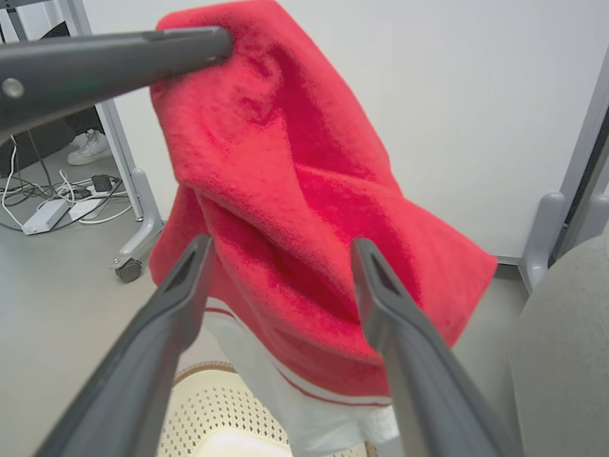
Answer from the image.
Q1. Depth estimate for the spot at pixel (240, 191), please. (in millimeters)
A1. 111 mm

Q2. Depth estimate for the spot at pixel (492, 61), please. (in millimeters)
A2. 575 mm

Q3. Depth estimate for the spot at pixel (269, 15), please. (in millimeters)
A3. 114 mm

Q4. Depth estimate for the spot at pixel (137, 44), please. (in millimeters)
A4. 100 mm

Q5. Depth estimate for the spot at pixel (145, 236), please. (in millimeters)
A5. 923 mm

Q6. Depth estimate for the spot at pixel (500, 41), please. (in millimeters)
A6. 556 mm

